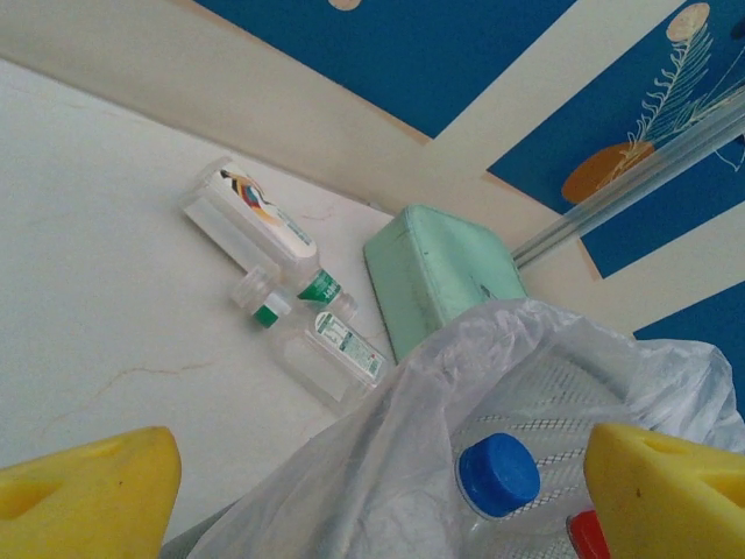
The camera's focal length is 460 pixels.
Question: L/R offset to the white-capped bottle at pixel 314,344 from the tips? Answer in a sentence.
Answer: I need to move sideways to line up with the white-capped bottle at pixel 314,344, and the move is 5.5 cm left.

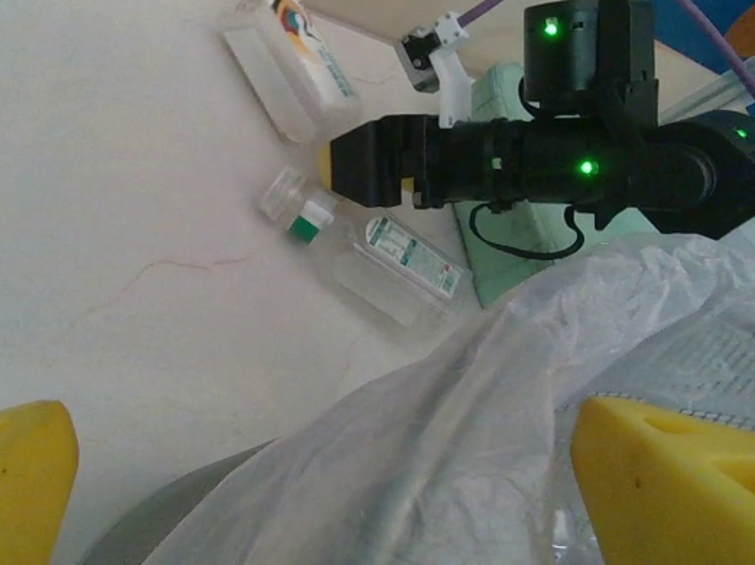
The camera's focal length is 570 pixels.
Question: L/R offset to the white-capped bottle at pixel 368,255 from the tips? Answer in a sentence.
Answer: I need to move sideways to line up with the white-capped bottle at pixel 368,255, and the move is 3.7 cm right.

